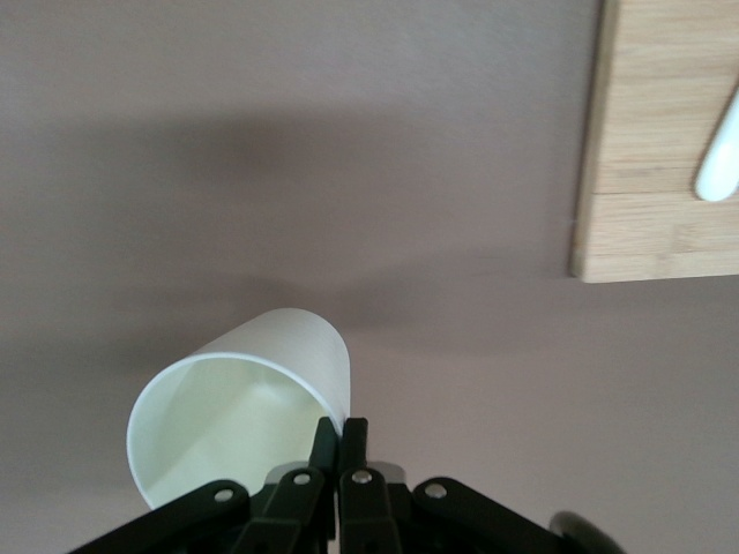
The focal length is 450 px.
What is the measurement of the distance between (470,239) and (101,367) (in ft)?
0.83

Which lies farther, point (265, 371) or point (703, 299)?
point (703, 299)

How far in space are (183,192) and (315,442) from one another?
175 mm

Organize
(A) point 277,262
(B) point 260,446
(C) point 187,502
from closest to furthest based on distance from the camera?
(C) point 187,502 → (B) point 260,446 → (A) point 277,262

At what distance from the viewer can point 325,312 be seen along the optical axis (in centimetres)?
28.3

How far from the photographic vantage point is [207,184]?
251 mm

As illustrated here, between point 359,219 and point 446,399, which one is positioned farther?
point 446,399

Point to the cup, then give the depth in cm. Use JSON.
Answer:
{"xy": [237, 409], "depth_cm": 22.9}

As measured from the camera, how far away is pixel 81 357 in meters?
0.29

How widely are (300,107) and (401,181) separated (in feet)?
0.22

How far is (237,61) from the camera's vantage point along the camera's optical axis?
228 mm

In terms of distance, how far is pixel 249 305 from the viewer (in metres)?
0.28

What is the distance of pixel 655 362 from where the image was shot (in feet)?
1.02

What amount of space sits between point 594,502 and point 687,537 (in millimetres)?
100

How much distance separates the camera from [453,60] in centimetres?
23.3

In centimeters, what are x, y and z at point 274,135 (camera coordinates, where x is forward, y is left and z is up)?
(24.3, 5.3, 7.8)

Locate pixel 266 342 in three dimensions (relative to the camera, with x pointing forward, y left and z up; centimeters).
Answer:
(17.0, 4.0, -2.4)

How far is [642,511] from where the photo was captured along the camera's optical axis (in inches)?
14.35
